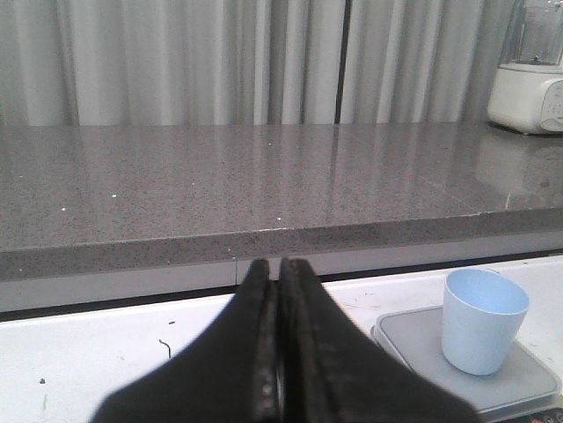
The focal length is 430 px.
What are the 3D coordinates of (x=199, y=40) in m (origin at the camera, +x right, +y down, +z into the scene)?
(-0.208, -0.380, 1.087)

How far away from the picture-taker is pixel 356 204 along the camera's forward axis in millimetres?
673

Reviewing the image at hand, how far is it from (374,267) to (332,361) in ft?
1.996

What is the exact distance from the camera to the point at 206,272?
583 millimetres

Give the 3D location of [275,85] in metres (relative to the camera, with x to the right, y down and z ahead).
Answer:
(-0.018, -0.291, 1.185)

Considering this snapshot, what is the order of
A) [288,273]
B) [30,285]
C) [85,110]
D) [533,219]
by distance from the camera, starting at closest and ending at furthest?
[288,273] < [30,285] < [533,219] < [85,110]

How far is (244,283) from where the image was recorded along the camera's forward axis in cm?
10.7

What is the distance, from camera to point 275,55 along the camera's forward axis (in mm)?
1153

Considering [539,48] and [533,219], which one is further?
[539,48]

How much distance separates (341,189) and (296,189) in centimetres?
7.7

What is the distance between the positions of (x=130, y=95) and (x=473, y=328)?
38.33 inches

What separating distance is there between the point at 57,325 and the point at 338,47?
3.084 feet

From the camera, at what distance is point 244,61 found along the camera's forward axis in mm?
1135

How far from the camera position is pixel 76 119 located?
1.092m

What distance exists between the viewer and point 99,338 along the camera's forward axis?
511 mm

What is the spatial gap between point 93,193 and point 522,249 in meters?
0.705

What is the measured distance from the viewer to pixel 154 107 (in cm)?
110.9

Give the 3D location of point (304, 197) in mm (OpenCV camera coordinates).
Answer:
(36, 9, 692)

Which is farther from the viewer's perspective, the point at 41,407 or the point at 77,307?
the point at 77,307

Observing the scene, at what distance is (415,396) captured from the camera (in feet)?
0.200

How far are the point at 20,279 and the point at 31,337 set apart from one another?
0.069 meters

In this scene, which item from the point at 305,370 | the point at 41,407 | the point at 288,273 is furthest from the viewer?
the point at 41,407

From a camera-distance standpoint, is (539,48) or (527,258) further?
(539,48)
